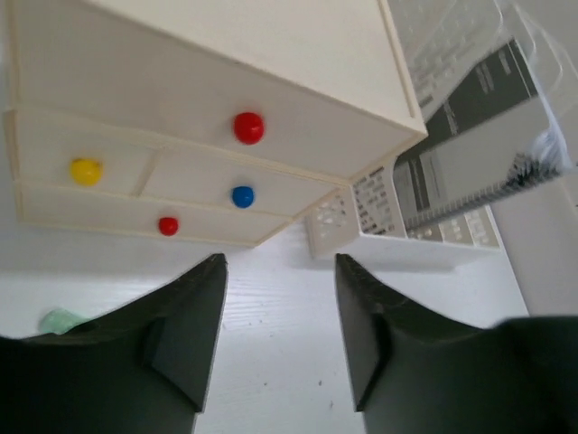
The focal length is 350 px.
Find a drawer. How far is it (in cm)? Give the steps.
Position in the image: (79, 210)
Edges: (23, 204), (275, 229)
Size in the image = √((275 − 23)² + (229 − 204)²) = 253 px
Physical size ≈ 21.5 cm
Distance = focal length × physical size / size in the image = 350 × 21.5 / 253 = 29.7 cm
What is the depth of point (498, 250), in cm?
56.5
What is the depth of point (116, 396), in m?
0.06
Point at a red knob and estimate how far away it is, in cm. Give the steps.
Position in the image: (249, 124)
Edges: (249, 112), (249, 145)
Size in the image = 145 − 112 = 33 px
Physical size ≈ 1.8 cm
Distance = focal length × physical size / size in the image = 350 × 1.8 / 33 = 19.1 cm
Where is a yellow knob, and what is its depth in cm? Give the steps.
Position in the image: (85, 169)
Edges: (86, 159), (86, 185)
Size in the image = 185 − 159 = 26 px
Physical size ≈ 1.6 cm
Distance = focal length × physical size / size in the image = 350 × 1.6 / 26 = 21.5 cm
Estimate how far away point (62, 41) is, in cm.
14.3
